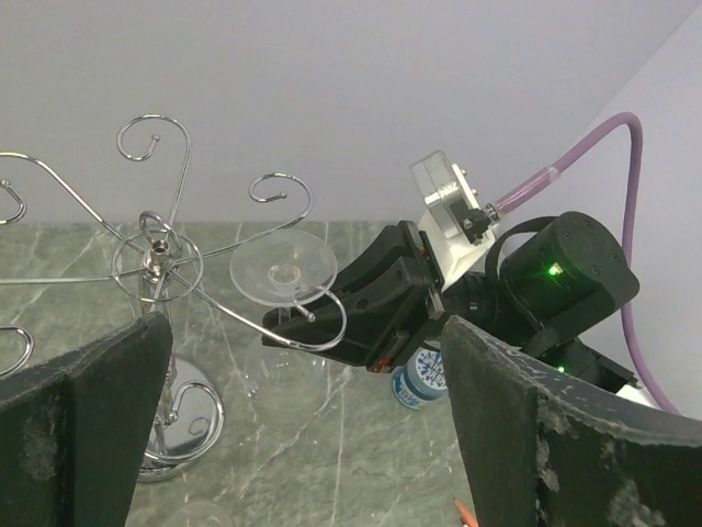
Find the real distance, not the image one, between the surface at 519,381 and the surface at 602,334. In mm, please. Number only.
792

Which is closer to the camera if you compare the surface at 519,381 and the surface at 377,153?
surface at 519,381

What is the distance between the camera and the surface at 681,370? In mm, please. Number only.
678

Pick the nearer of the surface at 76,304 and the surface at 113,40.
surface at 113,40

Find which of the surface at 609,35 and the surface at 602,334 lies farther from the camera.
surface at 602,334

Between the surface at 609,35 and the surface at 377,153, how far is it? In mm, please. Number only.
342

